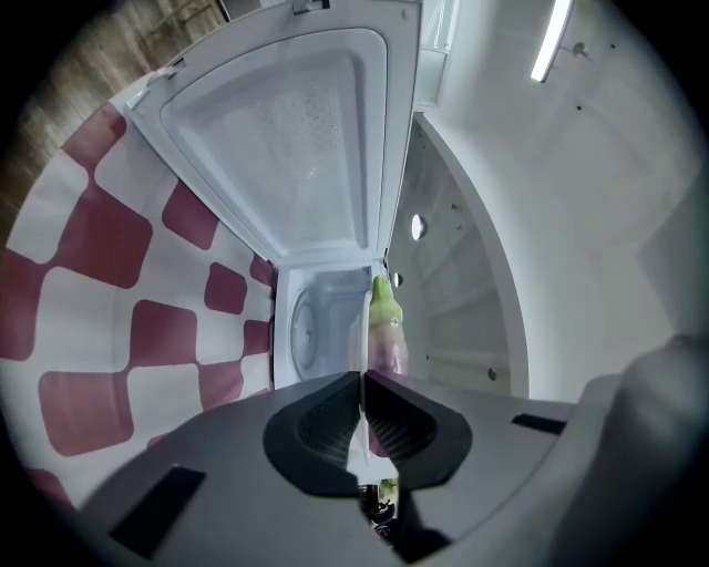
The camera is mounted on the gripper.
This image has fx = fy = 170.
Q1. Estimate depth: the eggplant. I need it in millimeters. Tell me briefly.
A1. Somewhere near 122 millimeters.

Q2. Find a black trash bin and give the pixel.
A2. I can't spot any black trash bin.

Q3. Does the spot at (383, 193) fall at a range of less than 100 millimeters from the camera? Return a boolean.
A3. false

